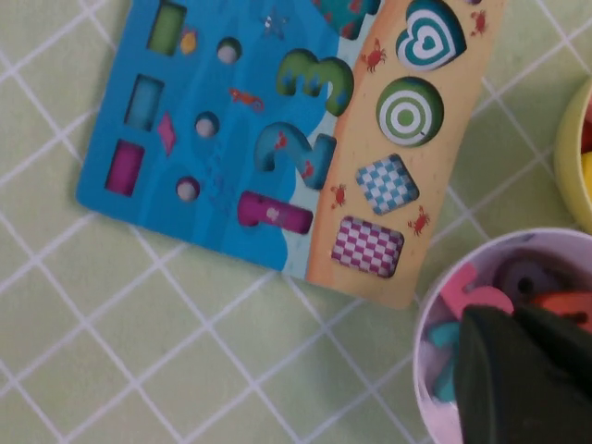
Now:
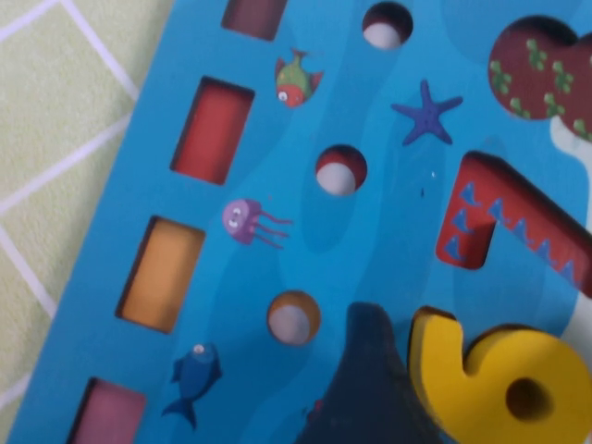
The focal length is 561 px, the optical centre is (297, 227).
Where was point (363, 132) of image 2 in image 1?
out of view
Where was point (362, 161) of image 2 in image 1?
out of view
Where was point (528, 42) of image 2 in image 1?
out of view
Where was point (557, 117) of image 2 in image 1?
out of view
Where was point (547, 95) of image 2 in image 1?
out of view
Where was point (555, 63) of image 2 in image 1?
out of view
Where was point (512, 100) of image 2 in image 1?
out of view
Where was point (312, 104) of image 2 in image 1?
out of view
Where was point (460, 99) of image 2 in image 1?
out of view
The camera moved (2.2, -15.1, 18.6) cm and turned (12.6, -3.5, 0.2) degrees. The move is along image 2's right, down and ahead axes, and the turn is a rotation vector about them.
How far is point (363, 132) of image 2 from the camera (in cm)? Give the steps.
Match in image 1: out of view, so can't triangulate
Estimated depth ≈ 13.7 cm
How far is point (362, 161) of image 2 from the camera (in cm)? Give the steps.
Match in image 1: out of view, so can't triangulate
Estimated depth ≈ 13.6 cm
